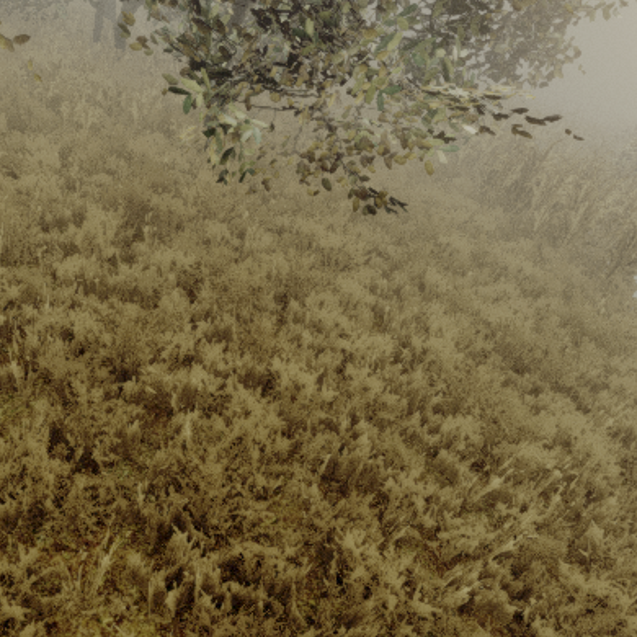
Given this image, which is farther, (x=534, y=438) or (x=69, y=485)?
(x=534, y=438)

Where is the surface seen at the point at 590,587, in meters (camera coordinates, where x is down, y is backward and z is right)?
(1.84, -3.59, 1.83)

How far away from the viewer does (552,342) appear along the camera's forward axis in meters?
7.27

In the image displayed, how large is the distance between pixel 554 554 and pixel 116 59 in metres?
16.5

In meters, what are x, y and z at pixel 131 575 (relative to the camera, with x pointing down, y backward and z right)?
(1.63, -3.03, -1.18)

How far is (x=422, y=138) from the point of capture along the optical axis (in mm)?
6105

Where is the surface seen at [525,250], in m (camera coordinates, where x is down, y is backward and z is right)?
(-1.19, -10.48, 3.78)

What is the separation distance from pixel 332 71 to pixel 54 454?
458cm

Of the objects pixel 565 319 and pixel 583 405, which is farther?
pixel 565 319

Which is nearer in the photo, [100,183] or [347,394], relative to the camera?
[347,394]

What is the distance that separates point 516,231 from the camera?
12.1 m

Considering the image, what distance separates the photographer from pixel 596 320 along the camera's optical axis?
813 cm

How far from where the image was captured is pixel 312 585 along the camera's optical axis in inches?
138

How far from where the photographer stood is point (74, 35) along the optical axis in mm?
16547

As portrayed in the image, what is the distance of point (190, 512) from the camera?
3.54 metres

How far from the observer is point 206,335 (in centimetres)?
548

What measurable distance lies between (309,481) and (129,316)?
213 centimetres

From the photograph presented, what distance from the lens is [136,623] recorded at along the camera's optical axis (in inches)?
113

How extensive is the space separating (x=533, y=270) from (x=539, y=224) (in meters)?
2.84

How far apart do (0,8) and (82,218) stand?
43.9ft

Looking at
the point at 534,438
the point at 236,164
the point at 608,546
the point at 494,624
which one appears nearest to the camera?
the point at 494,624

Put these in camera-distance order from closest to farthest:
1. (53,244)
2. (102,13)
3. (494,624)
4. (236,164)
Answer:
(494,624)
(53,244)
(236,164)
(102,13)
